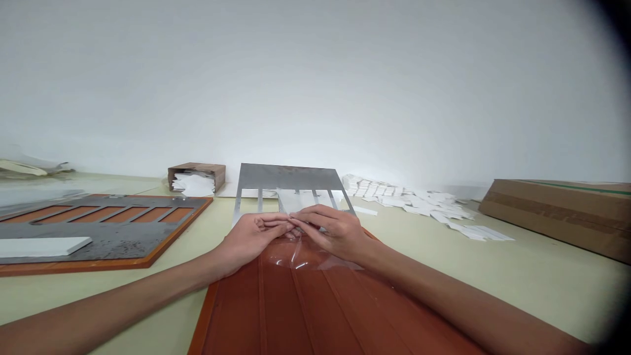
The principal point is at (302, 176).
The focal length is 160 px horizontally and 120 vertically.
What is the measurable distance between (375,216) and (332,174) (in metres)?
0.231

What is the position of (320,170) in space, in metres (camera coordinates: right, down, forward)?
(0.054, -0.025, 0.474)

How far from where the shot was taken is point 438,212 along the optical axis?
0.555 meters

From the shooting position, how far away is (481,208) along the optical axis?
2.044ft

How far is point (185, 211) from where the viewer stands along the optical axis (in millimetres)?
365

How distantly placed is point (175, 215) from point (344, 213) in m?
0.368

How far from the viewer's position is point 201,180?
0.543m

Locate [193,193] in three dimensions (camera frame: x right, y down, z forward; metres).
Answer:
(-0.342, 0.068, 0.484)

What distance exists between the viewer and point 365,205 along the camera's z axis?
22.98 inches

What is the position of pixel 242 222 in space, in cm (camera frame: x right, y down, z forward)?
(-9.0, 8.8, 22.8)

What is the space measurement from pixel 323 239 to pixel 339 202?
199 millimetres

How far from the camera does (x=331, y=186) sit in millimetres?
440

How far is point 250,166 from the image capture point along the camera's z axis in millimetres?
408

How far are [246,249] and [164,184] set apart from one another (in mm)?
523

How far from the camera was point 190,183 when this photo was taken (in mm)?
507

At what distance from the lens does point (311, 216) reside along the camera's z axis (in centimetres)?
22.3
